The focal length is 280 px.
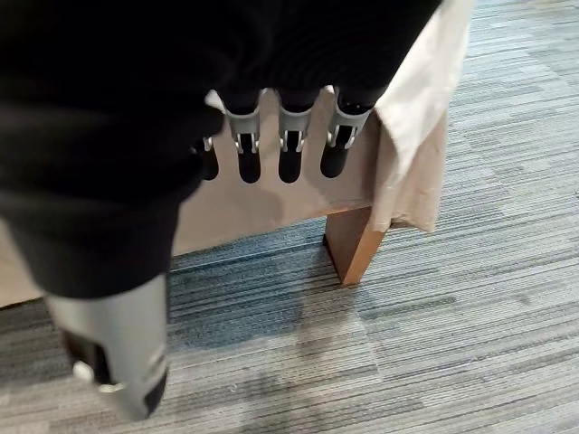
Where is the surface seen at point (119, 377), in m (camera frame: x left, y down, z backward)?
(0.044, 0.039, -0.077)

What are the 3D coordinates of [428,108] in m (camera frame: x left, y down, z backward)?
(-0.114, -0.098, -0.223)

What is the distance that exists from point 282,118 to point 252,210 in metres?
0.157

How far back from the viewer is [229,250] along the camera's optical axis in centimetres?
65.7

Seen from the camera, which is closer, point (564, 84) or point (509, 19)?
point (564, 84)

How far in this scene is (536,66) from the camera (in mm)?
964

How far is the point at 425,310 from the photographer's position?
1.874 ft

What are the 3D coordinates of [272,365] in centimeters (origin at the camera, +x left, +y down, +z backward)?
(1.9, 24.6, -52.6)

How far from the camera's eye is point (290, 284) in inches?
23.85

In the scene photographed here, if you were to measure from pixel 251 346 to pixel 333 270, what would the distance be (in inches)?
9.05

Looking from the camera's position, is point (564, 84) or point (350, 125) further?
point (564, 84)

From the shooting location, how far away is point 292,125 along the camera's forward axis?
147 millimetres

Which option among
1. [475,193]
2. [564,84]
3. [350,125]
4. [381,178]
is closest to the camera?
[350,125]

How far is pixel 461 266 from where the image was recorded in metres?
0.618

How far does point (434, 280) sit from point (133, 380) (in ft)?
2.103

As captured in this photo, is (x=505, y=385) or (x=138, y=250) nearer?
(x=138, y=250)

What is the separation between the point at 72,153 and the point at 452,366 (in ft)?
2.076

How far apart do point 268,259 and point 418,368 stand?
0.358 m

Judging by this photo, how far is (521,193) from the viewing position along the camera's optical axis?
0.714 meters

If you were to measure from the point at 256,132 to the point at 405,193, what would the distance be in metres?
0.199

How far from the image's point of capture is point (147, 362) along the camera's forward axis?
8.0 cm

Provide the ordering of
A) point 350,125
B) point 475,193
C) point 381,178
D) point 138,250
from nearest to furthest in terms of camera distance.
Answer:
point 138,250 → point 350,125 → point 381,178 → point 475,193

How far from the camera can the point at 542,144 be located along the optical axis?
79.6 cm
